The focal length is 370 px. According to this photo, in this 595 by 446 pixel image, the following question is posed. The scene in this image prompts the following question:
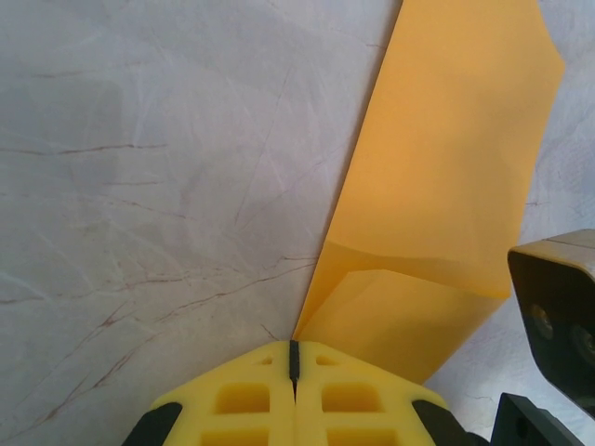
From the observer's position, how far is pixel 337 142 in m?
0.091

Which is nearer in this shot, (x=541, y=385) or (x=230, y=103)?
(x=230, y=103)

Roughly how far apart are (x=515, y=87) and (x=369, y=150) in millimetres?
76

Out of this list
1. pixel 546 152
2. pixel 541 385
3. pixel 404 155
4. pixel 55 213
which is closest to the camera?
pixel 55 213

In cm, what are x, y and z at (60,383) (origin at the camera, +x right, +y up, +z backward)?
(-4.2, -2.9, -6.5)

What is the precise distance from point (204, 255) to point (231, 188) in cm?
1.5

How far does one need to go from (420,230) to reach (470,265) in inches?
1.42

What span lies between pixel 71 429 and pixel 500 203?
0.149 meters

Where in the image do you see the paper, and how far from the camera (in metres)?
[446, 167], 0.116 metres

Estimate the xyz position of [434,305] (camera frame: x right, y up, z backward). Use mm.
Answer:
(49, -28, -126)

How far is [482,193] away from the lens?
131mm

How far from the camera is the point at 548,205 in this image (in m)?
0.169

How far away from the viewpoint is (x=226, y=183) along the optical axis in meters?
0.076

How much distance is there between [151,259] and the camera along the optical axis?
7.0 cm

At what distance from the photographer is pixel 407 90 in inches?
3.95

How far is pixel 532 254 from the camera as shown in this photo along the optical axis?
0.316ft

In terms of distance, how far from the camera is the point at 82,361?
0.066 m

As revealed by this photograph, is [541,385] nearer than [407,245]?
No
